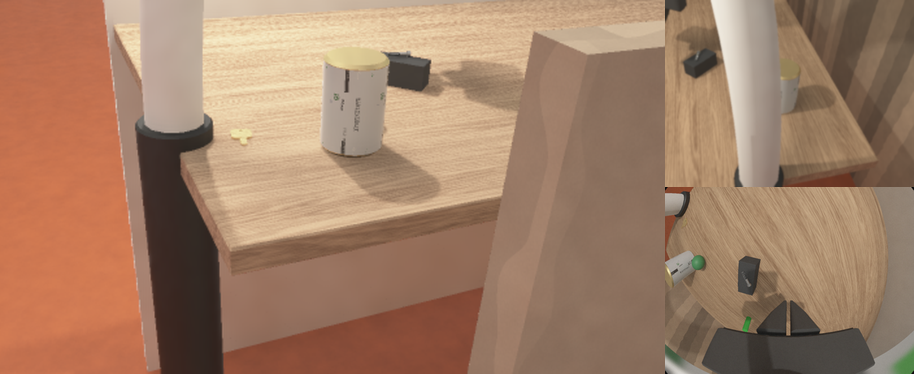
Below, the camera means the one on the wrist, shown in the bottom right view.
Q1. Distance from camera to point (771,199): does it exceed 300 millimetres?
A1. No.

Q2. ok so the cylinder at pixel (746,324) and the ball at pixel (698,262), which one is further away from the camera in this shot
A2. The cylinder.

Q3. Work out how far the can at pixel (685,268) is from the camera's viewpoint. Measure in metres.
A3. 0.147 metres.

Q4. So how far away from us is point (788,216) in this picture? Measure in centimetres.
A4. 16.3 centimetres.

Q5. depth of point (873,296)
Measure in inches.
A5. 11.2 inches.

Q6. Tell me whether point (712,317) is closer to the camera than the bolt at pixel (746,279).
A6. No.

